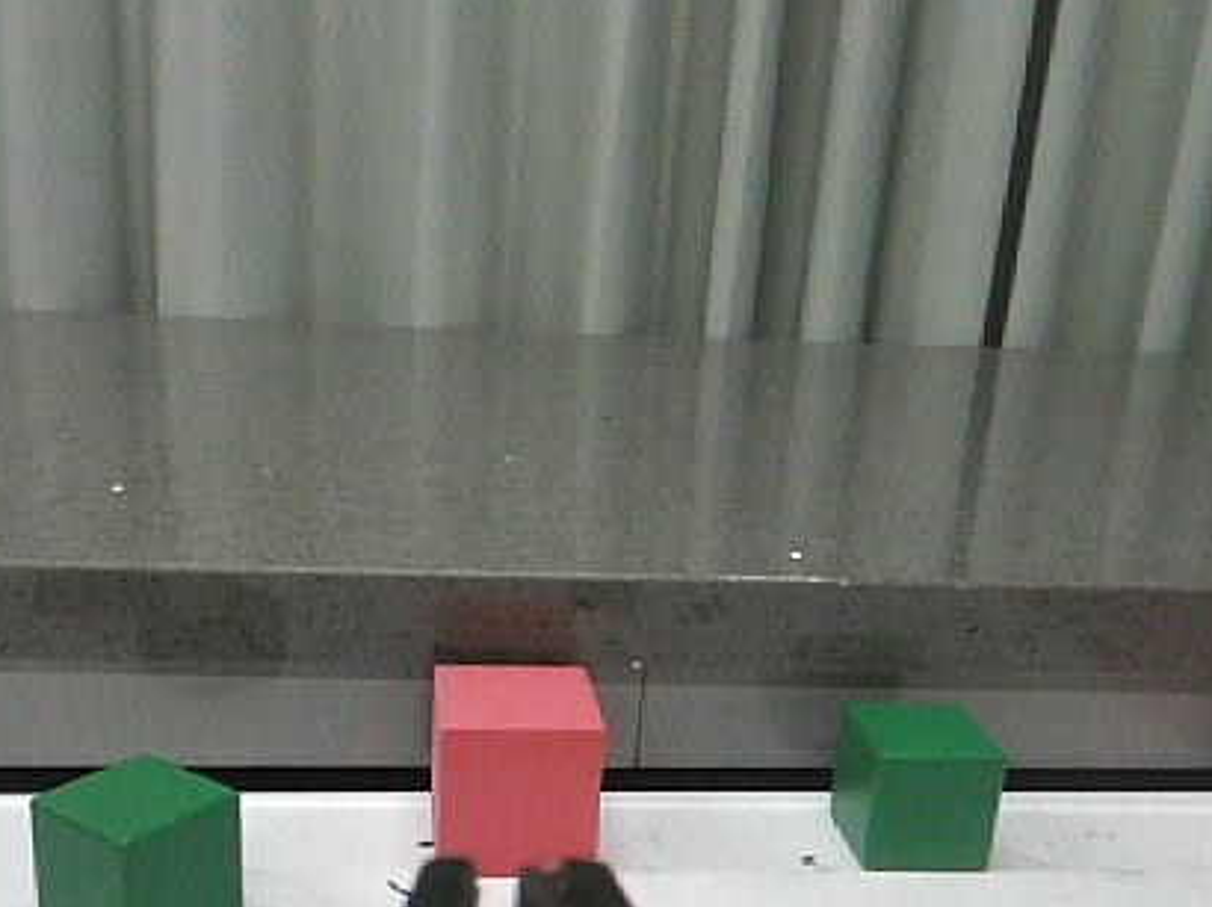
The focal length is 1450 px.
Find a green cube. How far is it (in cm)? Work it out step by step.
Pixel: (137, 840)
Edge pixels: (38, 870), (241, 857)
Span in pixels = √((241 − 38)² + (870 − 857)²) = 203 px
Real span ≈ 6.4 cm
Distance = focal length × real span / span in pixels = 1450 × 6.4 / 203 = 45.7 cm
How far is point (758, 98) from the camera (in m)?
1.122
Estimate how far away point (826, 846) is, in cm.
56.6
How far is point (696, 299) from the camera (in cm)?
118.9
